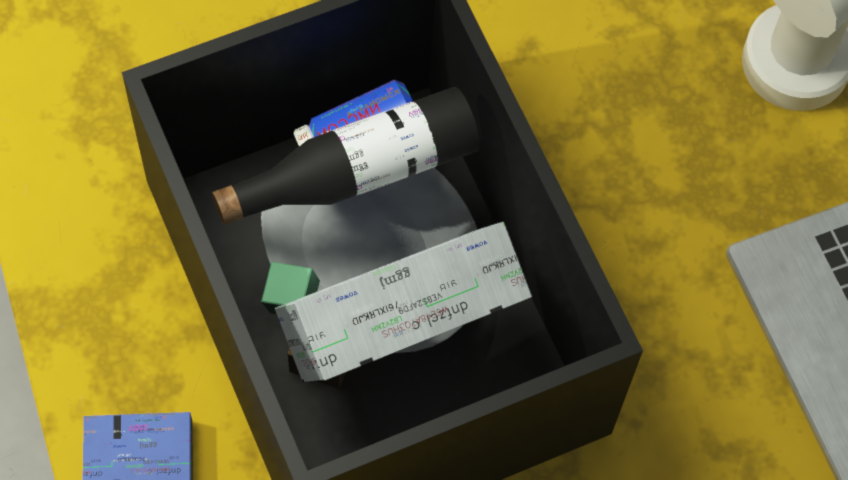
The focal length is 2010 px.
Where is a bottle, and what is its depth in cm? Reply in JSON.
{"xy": [359, 157], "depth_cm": 170.6}
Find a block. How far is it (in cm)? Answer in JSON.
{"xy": [288, 285], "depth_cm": 172.4}
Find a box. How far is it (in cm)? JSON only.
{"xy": [403, 303], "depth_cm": 166.8}
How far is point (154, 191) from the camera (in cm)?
185.9
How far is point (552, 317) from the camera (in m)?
1.82
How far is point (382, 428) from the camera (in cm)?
181.5
